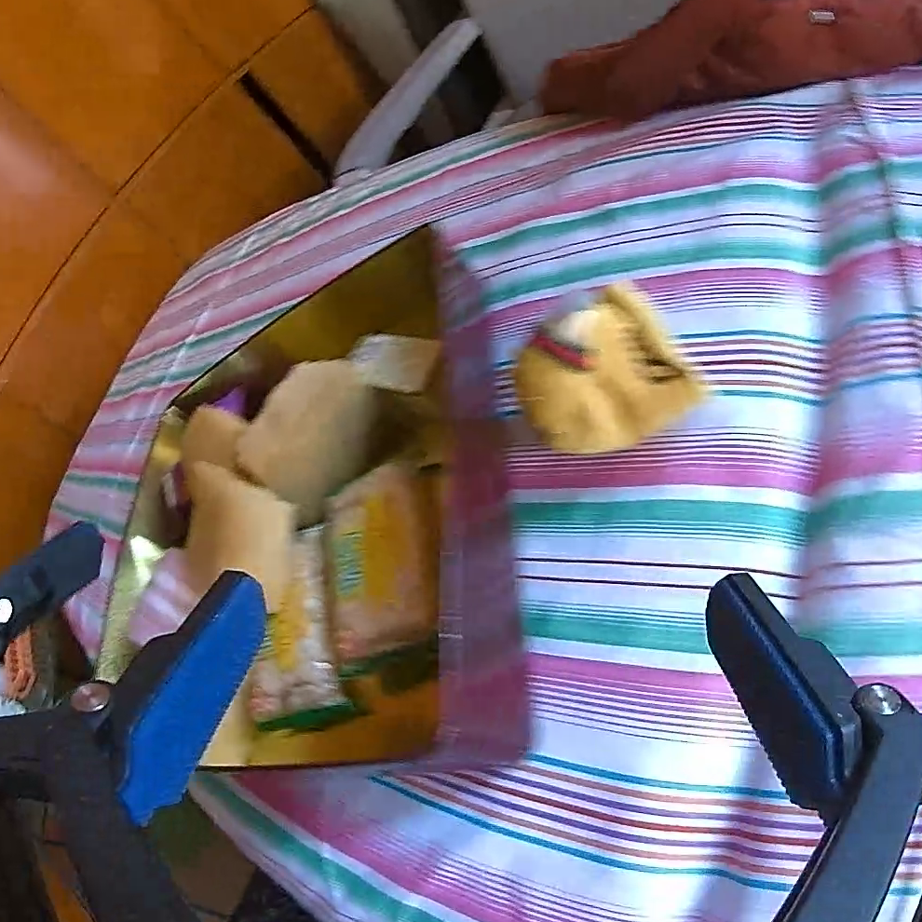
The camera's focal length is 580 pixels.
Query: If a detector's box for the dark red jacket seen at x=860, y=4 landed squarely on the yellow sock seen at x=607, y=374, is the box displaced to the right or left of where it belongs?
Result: left
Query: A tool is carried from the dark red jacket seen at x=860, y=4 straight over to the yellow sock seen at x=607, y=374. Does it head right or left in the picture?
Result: left
